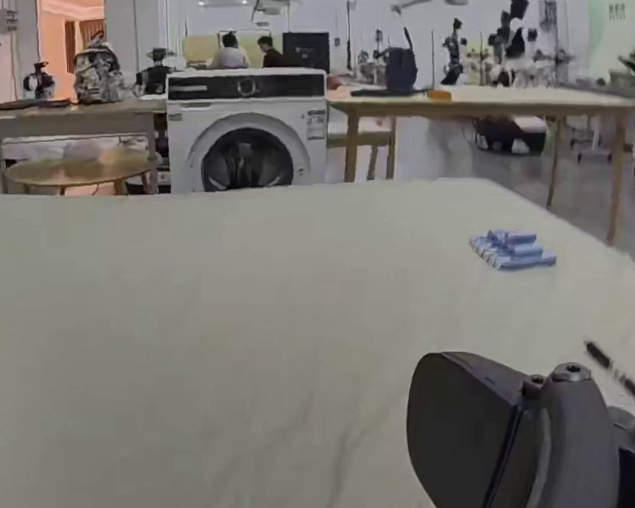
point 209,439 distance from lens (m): 0.40
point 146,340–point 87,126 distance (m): 1.36
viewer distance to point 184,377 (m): 0.47
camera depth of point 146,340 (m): 0.52
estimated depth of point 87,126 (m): 1.52
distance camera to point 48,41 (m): 5.35
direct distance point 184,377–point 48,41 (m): 7.19
